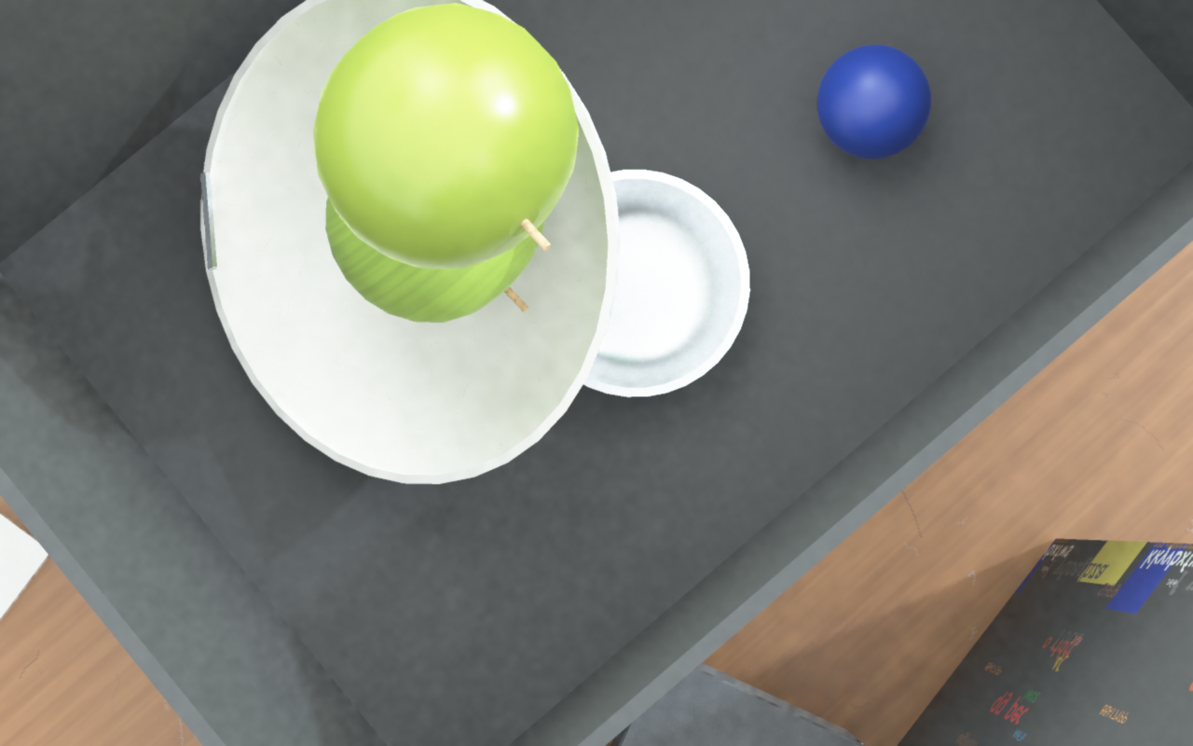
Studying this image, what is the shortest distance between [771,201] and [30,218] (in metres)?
0.265

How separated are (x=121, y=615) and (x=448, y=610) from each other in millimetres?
180

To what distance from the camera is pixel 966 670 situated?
22.16 inches

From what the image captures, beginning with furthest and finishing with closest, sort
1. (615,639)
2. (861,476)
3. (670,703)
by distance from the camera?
(615,639), (670,703), (861,476)

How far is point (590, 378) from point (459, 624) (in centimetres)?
10.0

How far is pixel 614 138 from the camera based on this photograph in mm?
593

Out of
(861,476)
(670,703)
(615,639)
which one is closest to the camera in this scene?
(861,476)

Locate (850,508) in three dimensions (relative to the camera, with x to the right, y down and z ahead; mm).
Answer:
(66, 35, 419)

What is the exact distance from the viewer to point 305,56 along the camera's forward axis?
550 mm

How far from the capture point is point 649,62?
0.595m

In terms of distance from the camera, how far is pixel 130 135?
577 millimetres

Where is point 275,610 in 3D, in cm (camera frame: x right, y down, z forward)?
(-11.4, 8.4, 57.6)

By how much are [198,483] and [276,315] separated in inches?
2.62

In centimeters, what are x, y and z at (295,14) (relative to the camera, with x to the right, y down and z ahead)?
(-9.9, -11.8, 53.3)

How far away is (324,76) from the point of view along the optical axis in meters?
0.559

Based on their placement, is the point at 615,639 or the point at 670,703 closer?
the point at 670,703

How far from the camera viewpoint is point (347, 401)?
0.571 meters

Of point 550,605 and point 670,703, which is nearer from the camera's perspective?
point 670,703

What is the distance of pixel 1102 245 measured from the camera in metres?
0.557

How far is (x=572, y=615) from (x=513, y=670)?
1.13 inches

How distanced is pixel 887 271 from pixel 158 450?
0.888 feet

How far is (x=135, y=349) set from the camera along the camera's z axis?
1.923ft

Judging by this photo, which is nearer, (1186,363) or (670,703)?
(670,703)
